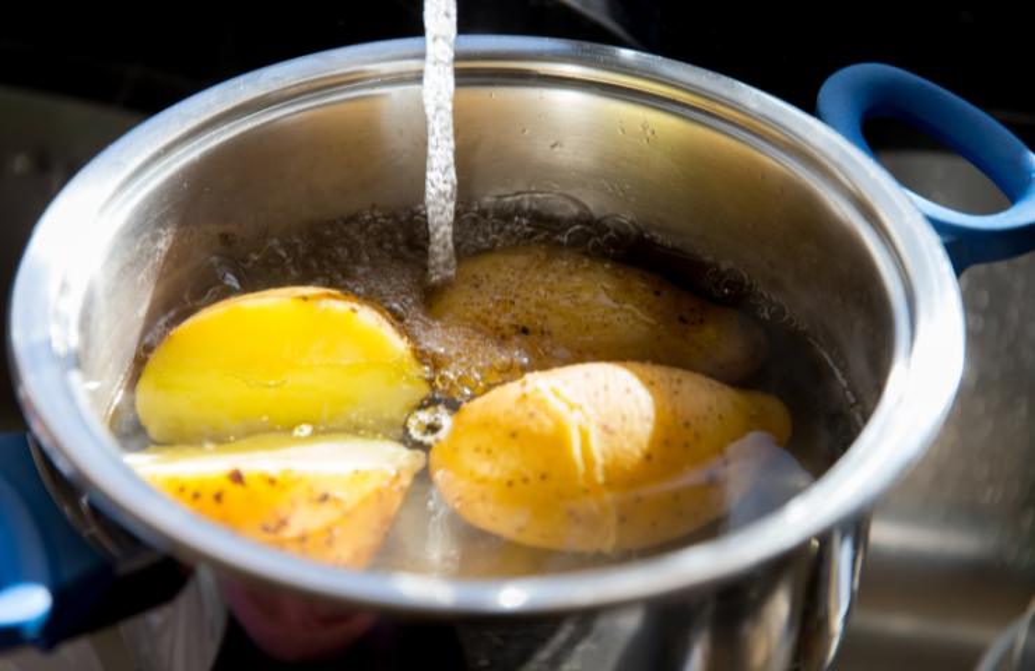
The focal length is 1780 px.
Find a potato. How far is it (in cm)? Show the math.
Location: (602, 456)
Edge pixels: (431, 473), (789, 434)
Span in pixels = sqrt((789 - 431)^2 + (473 - 434)^2) = 360 px
Real span: about 8.5 cm
Depth = focal length * real span / span in pixels = 1780 * 8.5 / 360 = 42.0 cm
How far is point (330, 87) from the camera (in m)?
0.489
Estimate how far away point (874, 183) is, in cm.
44.3
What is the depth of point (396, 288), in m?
0.499
